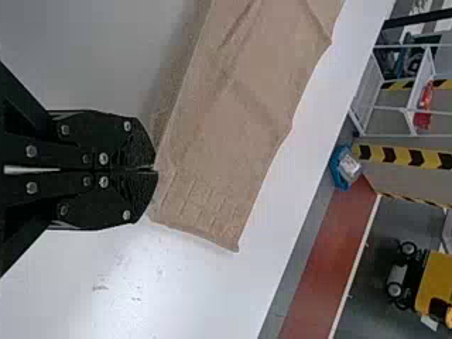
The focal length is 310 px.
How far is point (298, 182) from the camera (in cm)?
56.0
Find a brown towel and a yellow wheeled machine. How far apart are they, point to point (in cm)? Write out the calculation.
Brown towel: pixel (264, 38), depth ≈ 44.5 cm
Yellow wheeled machine: pixel (427, 281), depth ≈ 349.1 cm
Offset across the image ≈ 242.2 cm
Depth offset = 349.1 - 44.5 = 304.6 cm
Total distance = √(offset across the image² + depth offset²) = √(242.2² + 304.6²) = 389.2 cm
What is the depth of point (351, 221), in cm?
265.6
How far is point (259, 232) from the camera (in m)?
0.495
